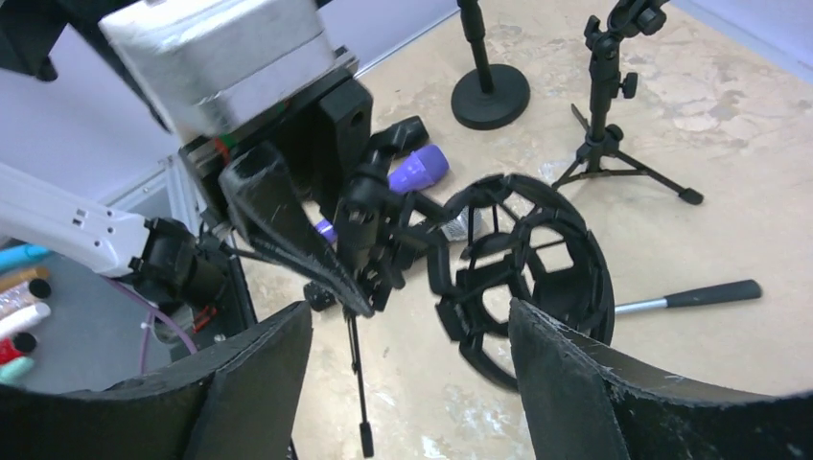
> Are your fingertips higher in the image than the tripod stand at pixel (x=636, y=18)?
No.
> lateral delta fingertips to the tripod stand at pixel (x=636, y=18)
Just about 0.166 m to the right.
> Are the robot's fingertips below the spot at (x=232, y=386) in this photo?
No.
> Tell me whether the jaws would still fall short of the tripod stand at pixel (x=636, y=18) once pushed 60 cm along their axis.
no
